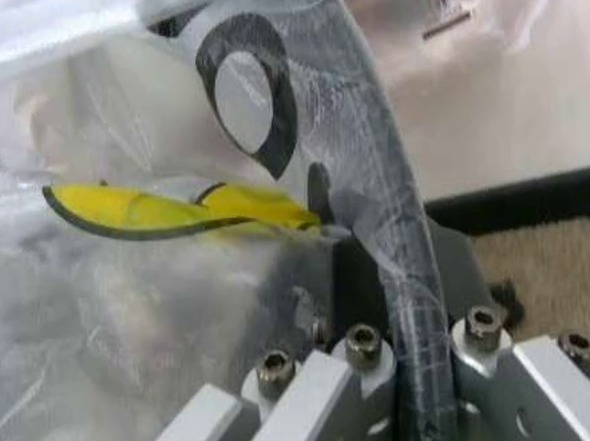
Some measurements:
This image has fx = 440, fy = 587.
Can you tell how far the spot at x=495, y=381 is from the camera? Roughly is fine. The camera is 8 cm from the spot at x=495, y=381.
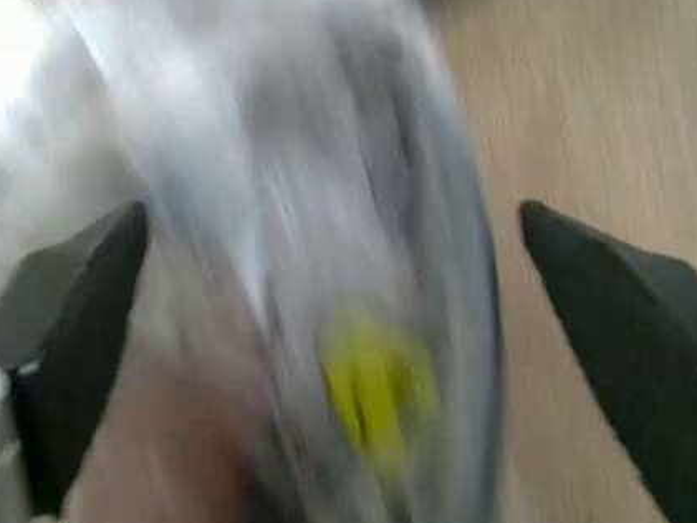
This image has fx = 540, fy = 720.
Can you tell how far the spot at x=542, y=437 is from the camera? Roughly is fine. The camera is 36 cm from the spot at x=542, y=437.
